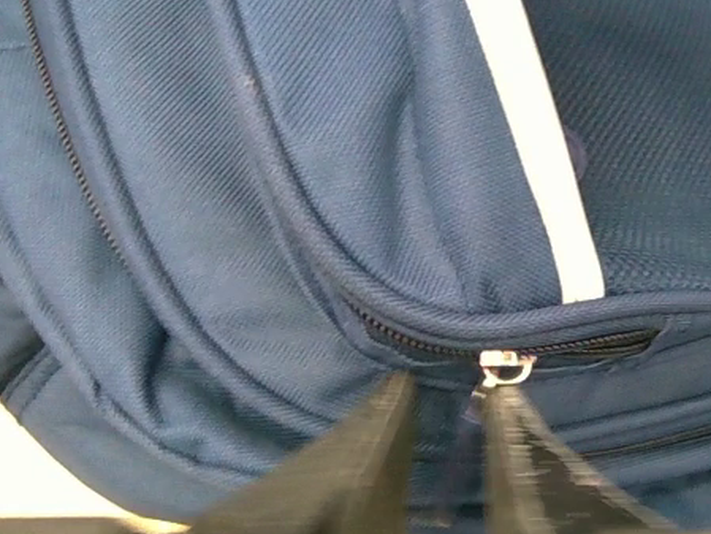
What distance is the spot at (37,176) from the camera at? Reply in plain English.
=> Seen from the camera, the spot at (37,176) lies at a depth of 7.2 in.
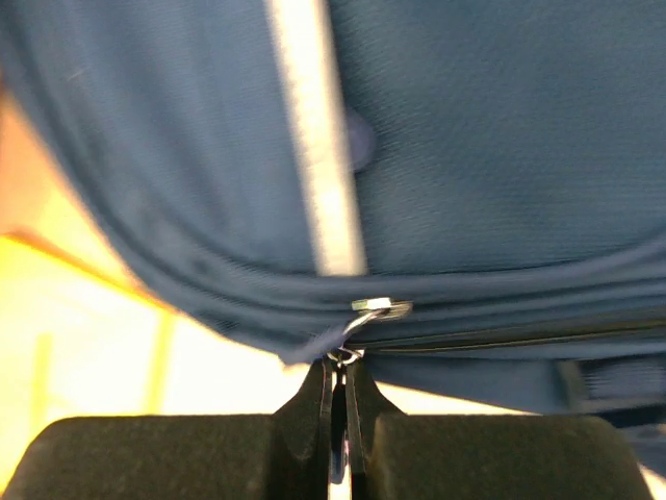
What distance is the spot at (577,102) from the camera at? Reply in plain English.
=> Seen from the camera, the spot at (577,102) lies at a depth of 6.1 in.
